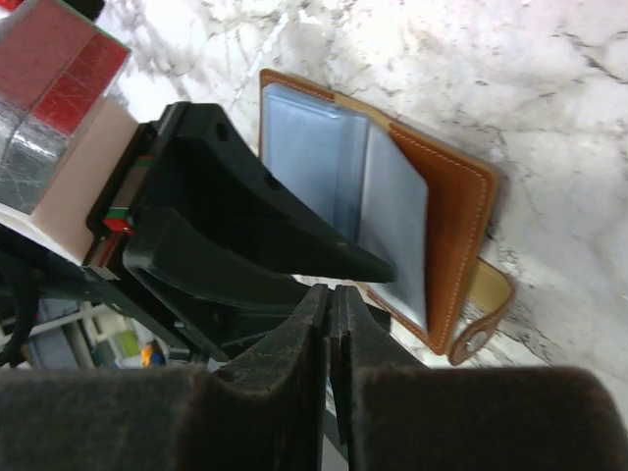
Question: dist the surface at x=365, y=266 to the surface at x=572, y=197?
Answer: Looks like 3.9 inches.

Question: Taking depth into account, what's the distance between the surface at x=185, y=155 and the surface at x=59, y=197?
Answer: Straight line: 1.9 inches.

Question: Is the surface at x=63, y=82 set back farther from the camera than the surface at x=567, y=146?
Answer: No.

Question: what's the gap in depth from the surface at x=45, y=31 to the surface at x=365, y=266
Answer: 4.0 inches more distance.

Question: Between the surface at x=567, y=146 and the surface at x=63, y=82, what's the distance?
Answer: Best guess: 5.8 inches.

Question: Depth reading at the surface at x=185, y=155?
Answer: The surface at x=185, y=155 sits about 6.7 inches away.

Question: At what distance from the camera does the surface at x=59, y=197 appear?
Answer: Roughly 5.3 inches.

